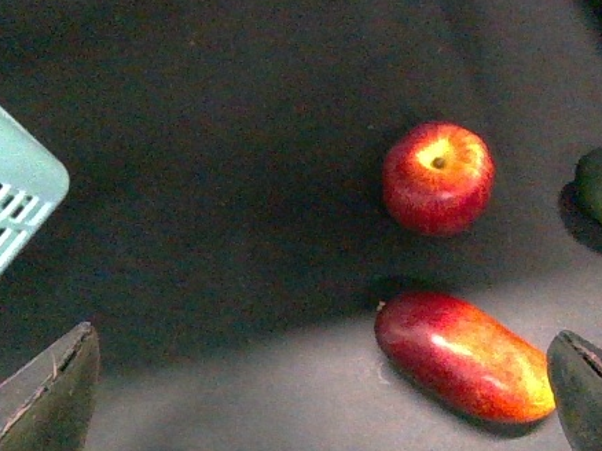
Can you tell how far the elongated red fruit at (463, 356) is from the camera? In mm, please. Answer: Depth: 346 millimetres.
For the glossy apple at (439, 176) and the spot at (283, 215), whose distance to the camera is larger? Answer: The spot at (283, 215) is deeper.
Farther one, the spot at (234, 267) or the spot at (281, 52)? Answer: The spot at (281, 52) is the more distant one.
